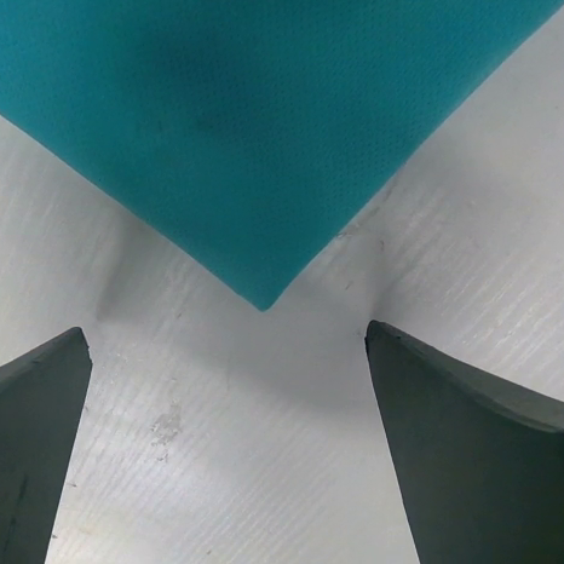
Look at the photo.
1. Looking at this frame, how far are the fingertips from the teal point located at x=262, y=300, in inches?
Approx. 0.6 inches.
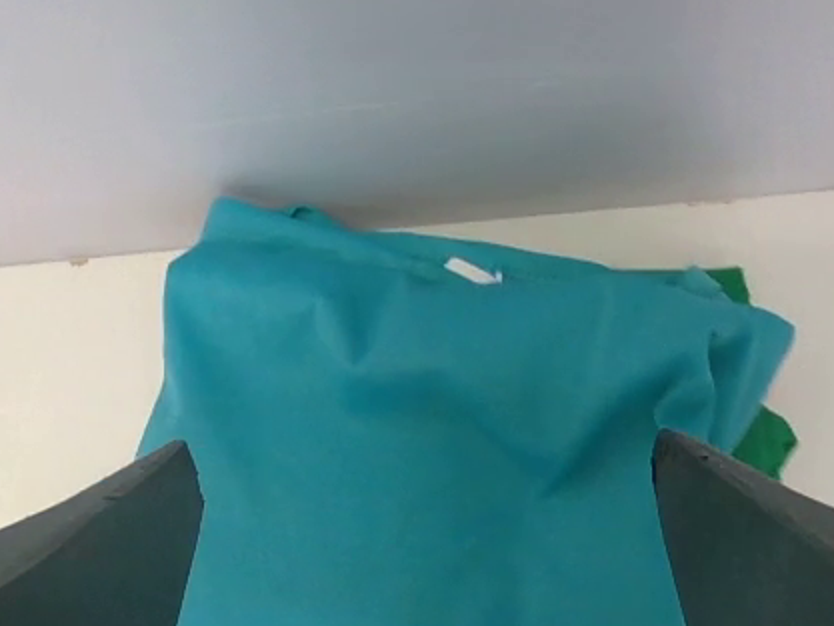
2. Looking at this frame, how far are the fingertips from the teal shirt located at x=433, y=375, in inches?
Approx. 5.2 inches.
